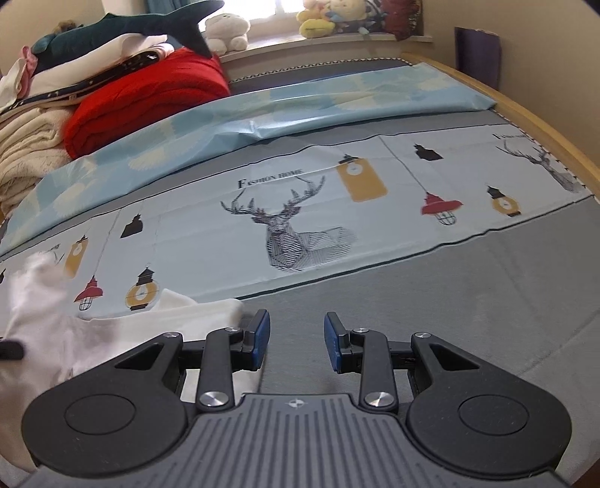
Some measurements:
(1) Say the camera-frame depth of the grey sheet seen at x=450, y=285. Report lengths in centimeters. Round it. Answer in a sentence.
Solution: From the lens, the grey sheet seen at x=450, y=285 is about 31 cm away.
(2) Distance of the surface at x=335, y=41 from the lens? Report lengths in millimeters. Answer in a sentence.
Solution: From the lens, the surface at x=335, y=41 is about 1011 mm away.
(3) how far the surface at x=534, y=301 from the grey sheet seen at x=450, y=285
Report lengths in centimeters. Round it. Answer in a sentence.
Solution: The estimated distance from the grey sheet seen at x=450, y=285 to the surface at x=534, y=301 is 13 cm.
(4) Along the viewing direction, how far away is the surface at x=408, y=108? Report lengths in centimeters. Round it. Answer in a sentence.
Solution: Looking through the camera, the surface at x=408, y=108 is about 62 cm away.
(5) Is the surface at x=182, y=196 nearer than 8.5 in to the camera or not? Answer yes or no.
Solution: no
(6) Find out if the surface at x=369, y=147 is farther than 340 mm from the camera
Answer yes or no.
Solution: yes
